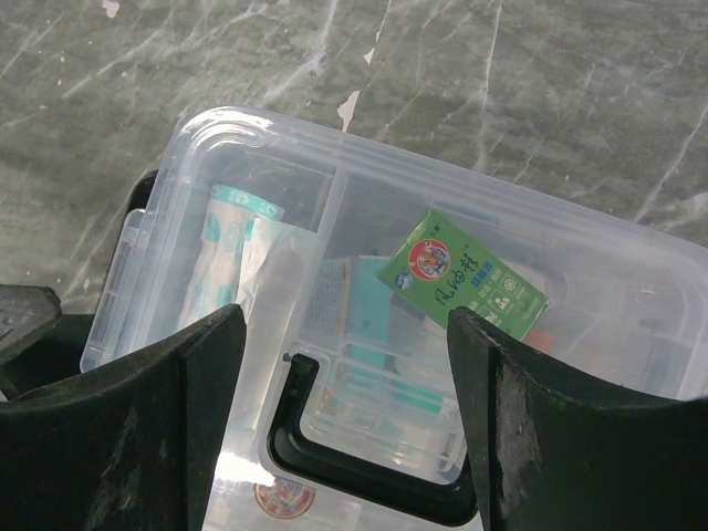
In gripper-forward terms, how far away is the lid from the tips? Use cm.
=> 3.5 cm
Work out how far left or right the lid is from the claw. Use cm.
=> Left: 2.9 cm
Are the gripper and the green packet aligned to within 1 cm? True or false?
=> False
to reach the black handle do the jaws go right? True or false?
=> True
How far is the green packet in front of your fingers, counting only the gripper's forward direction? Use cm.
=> 1.7 cm
